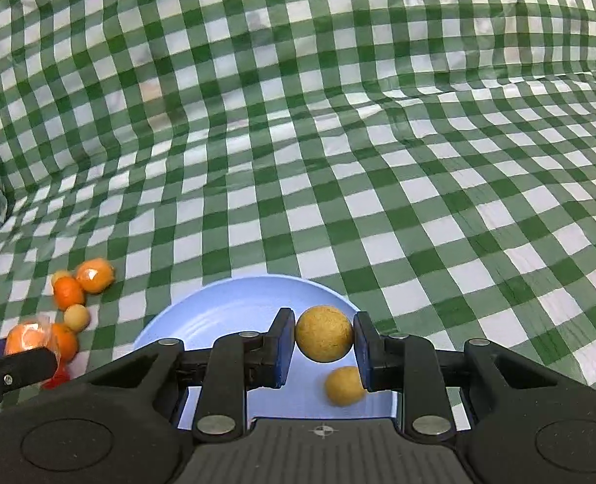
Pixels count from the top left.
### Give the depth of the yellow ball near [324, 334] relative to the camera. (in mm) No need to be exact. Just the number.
127

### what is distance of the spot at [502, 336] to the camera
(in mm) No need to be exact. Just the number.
237

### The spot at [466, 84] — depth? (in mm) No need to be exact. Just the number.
515

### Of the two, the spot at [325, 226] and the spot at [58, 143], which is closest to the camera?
spot at [325, 226]

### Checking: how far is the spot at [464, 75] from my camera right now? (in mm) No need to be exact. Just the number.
523

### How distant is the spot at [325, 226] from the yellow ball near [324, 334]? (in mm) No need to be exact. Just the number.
230

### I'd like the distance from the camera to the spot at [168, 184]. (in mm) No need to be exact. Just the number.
454

